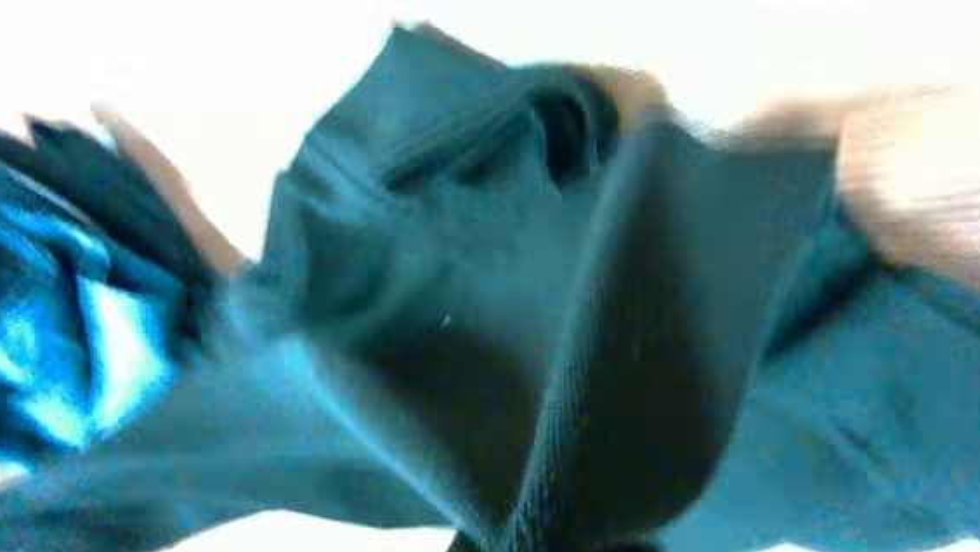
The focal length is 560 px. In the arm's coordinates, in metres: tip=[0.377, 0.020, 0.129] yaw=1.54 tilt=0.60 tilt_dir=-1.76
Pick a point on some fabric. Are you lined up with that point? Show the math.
Fabric: pixel (477, 297)
Spot straight below the gripper: (715, 332)
Error right in the picture ≈ -0.119 m
Error up in the picture ≈ -0.019 m (measured parallel to the ground, though from here the point appears above the landing spot)
Picture right, in the arm's axes = (cos(yaw), sin(yaw)) = (cos(1.54), sin(1.54)) = (0.031, 1.000)
Picture up, in the arm's axes = (-sin(yaw), cos(yaw)) = (-1.000, 0.031)
Move = error right * picture right + error up * picture up = -0.119 * (0.031, 1.000) + (-0.019) * (-1.000, 0.031) = (0.015, -0.120) m
Goal = tip + move = (0.377, 0.020) + (0.015, -0.120) = (0.392, -0.100) m
Distance to move = sqrt(0.015^2 + (-0.120)^2) = 0.121 m
Lined up (within 0.02 m)? 0.121 >= 0.02, so no
